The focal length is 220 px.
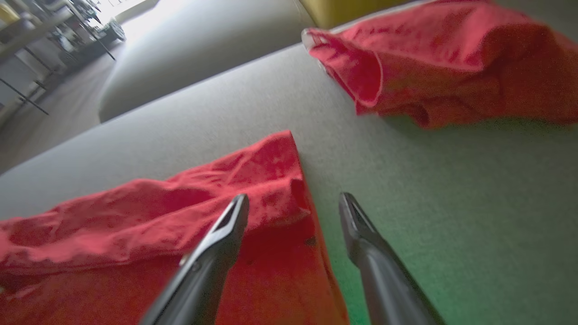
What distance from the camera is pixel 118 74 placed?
1.780 ft

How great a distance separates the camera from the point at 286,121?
20.4cm

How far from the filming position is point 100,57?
218.6 cm

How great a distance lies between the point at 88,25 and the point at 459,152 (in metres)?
3.31

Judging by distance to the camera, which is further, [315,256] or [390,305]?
[315,256]

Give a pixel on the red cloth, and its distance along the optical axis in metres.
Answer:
(451, 67), 0.112 metres

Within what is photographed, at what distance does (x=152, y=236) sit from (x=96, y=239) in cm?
6.5

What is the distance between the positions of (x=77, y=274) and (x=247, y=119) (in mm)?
187

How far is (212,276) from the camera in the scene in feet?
0.23

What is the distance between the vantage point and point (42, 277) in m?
0.17

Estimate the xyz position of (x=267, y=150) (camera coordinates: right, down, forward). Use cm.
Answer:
(-1.6, -2.2, 16.5)

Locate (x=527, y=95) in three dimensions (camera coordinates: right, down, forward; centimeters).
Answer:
(13.5, -4.8, 12.0)

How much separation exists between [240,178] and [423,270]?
0.13 m

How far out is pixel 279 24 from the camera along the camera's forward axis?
46.2 cm

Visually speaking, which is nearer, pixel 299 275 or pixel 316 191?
pixel 299 275

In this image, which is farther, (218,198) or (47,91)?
(47,91)

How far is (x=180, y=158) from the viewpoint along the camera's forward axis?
0.22 m

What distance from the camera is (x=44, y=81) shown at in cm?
220.3
